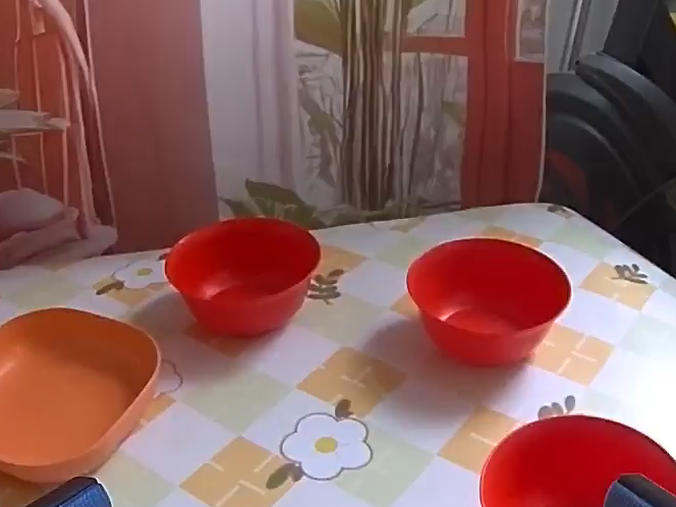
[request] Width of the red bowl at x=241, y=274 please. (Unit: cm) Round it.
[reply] 11cm
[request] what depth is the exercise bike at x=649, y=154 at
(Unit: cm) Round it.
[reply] 87cm
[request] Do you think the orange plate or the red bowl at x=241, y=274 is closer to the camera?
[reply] the orange plate
